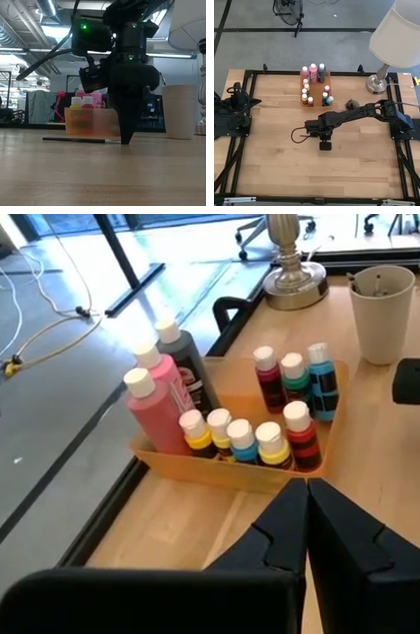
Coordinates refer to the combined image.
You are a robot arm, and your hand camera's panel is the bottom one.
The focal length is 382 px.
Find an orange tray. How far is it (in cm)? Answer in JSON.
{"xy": [223, 468], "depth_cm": 43.7}
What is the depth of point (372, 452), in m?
0.48
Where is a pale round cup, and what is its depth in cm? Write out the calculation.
Position in the image: (381, 314)
Edges: (381, 265), (389, 363)
Size in pixels = sqrt((389 - 381)**2 + (363 - 265)**2) = 98 px
True size ~ 13.9 cm
Distance = focal length * true size / size in pixels = 382 * 13.9 / 98 = 54.2 cm
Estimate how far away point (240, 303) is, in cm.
74.5
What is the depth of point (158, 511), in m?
0.49
